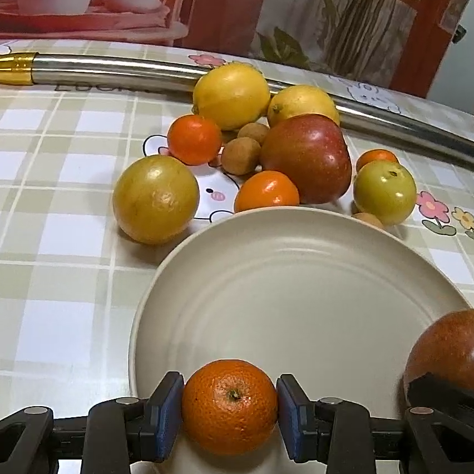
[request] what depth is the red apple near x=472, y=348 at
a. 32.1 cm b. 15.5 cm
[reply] b
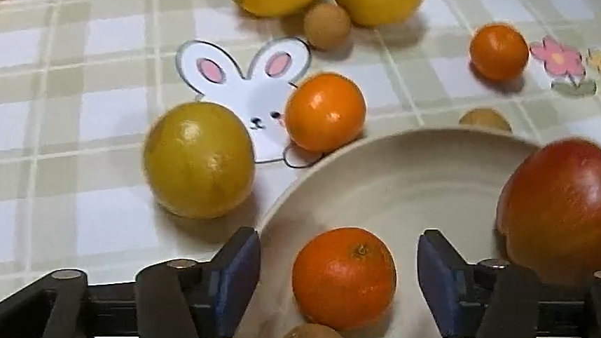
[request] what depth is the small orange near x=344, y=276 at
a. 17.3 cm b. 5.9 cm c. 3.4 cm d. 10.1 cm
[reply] a
